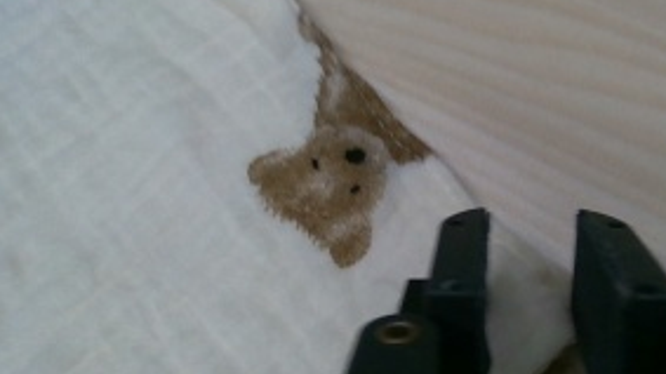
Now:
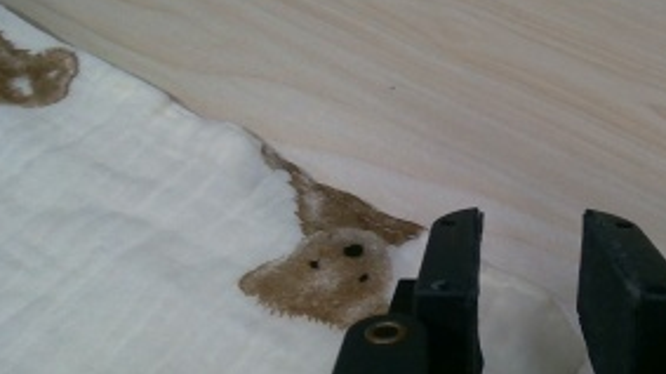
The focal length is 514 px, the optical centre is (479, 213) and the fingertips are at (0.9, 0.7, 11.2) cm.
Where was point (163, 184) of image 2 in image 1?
[212, 39]
